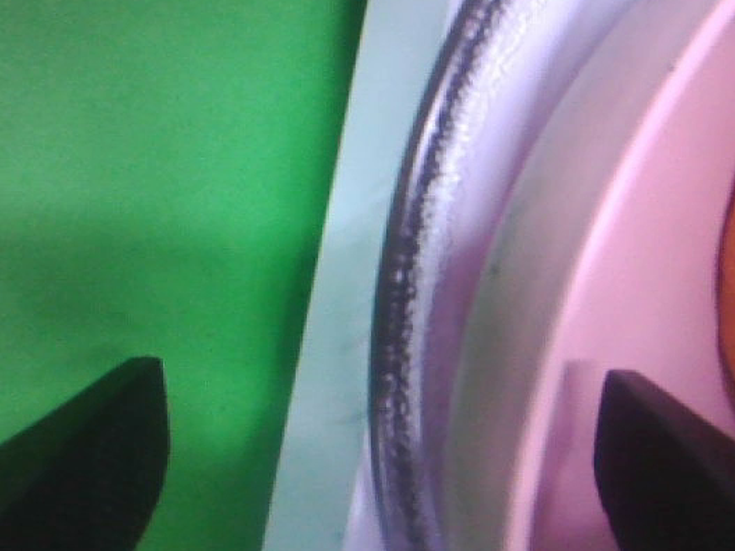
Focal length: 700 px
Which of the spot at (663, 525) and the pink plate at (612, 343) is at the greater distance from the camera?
I think the pink plate at (612, 343).
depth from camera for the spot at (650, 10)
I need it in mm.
About 100 millimeters from the camera.
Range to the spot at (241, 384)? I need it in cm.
Looks like 15 centimeters.
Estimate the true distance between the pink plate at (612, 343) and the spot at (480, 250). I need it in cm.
~5 centimeters
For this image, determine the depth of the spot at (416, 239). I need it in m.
The camera is 0.11 meters from the spot at (416, 239).
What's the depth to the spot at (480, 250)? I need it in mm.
Around 113 millimeters.
